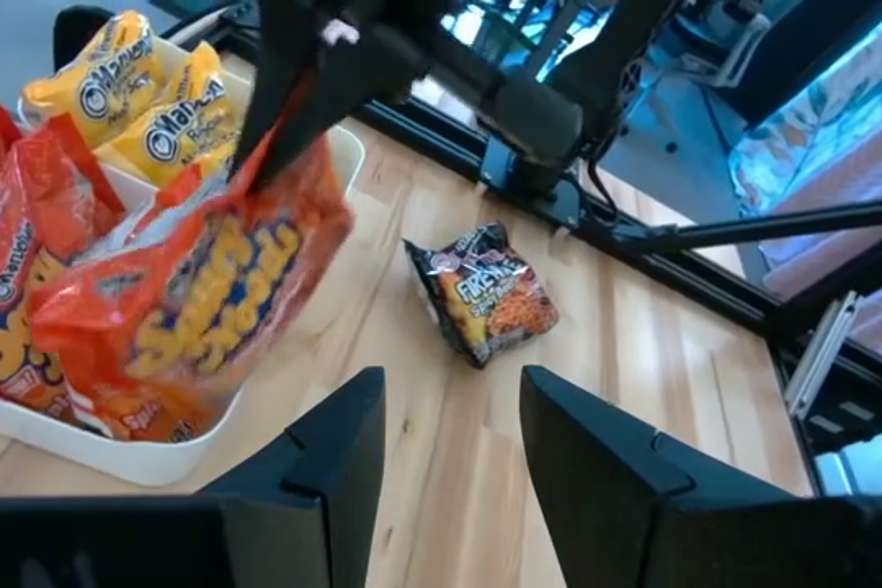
**If the Fire Noodle packet at [490, 307] were spun around to face directly away from the yellow packet at [106, 87], which side of the picture would it be facing, right or left?**
right

**Which side of the yellow packet at [106, 87] do I nudge, left or right, so it ends up closer to the middle of the image?**
left

**If the picture loses rows of pixels from its top, does the Fire Noodle packet at [490, 307] outlast the yellow packet at [106, 87]?**
yes

